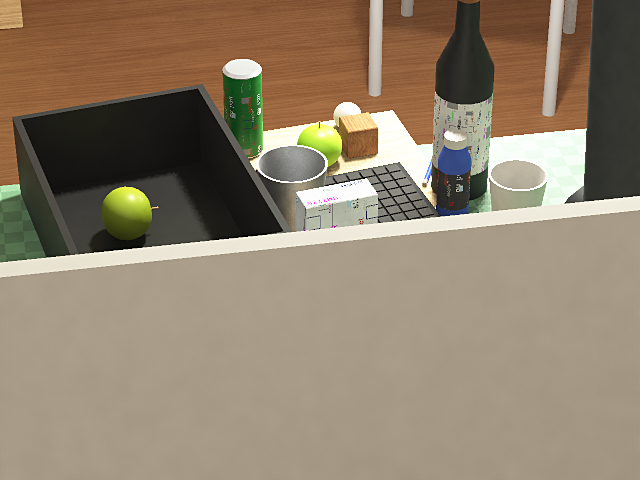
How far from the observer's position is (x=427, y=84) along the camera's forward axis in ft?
13.166

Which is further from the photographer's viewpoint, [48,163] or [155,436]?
[48,163]

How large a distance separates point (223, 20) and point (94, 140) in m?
1.857

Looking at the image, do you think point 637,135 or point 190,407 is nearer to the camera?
point 190,407

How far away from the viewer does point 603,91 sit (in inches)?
80.36

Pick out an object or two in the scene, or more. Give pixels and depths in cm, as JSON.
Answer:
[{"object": "block", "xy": [358, 135], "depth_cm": 251.6}, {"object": "bottle", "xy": [453, 175], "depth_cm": 237.0}]

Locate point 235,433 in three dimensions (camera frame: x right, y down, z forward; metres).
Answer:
(-0.071, 0.163, 1.543)

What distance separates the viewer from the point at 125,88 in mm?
3999

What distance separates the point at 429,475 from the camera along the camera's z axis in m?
1.611

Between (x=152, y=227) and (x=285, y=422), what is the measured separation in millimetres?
881

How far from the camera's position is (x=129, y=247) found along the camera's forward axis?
235.2 cm

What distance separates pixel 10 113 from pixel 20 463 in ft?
8.105

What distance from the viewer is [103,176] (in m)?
2.479

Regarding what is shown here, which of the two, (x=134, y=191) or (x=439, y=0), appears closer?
(x=134, y=191)

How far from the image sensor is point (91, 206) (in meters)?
2.430

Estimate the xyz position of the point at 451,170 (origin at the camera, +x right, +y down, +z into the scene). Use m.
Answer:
(0.170, -0.090, 2.366)

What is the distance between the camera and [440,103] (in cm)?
237.9

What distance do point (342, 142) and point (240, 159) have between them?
27.6cm
